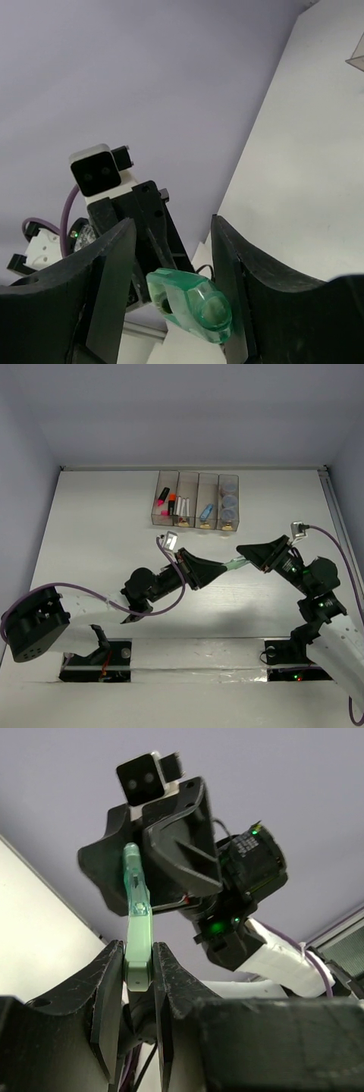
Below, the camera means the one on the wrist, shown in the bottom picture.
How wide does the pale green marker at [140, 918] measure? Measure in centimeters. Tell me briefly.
roughly 1.3 cm
